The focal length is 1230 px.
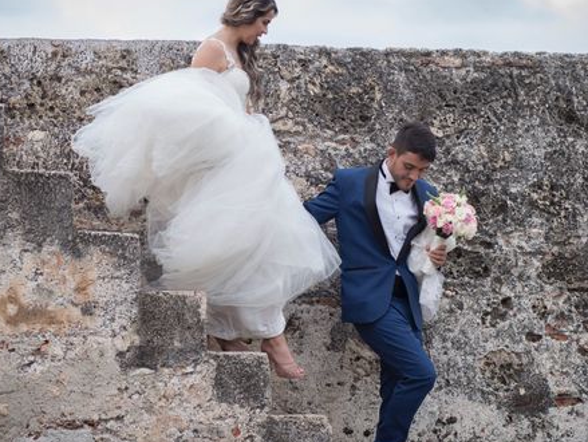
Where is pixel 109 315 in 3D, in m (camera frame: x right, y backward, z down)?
(-0.82, -5.44, 0.42)

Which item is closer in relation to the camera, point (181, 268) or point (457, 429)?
point (181, 268)

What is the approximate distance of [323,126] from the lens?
663cm

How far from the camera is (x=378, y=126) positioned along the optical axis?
22.0 feet

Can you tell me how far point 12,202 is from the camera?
5.36 meters

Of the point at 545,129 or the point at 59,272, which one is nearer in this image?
the point at 59,272

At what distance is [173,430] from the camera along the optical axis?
18.0 ft

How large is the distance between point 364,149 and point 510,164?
849 mm

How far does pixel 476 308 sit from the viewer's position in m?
6.71

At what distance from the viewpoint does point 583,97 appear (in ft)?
23.0

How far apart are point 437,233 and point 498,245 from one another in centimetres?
89

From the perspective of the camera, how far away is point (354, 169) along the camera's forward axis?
20.3 feet

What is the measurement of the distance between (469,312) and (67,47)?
257 cm

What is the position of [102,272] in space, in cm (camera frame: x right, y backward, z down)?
(-85, -543, 23)

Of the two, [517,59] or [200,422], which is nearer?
[200,422]

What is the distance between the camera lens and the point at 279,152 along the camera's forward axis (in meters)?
5.99

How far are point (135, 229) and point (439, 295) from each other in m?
1.59

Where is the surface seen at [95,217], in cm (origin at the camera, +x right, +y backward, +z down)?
(-101, -629, -2)

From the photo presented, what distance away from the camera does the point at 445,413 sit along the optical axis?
6.64m

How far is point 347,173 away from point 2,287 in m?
1.83

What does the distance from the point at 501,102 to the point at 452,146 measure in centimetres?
39
